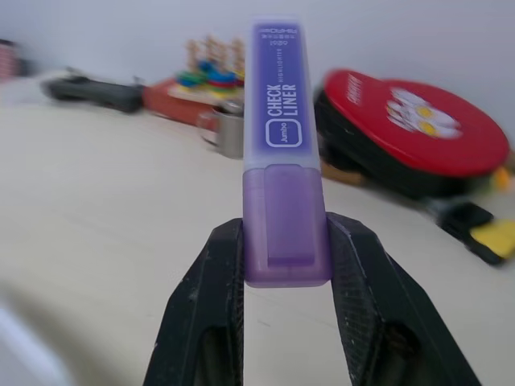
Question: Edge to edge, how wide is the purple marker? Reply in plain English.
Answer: Approximately 0.025 m.

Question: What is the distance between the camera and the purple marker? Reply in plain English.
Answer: Close to 0.105 m.

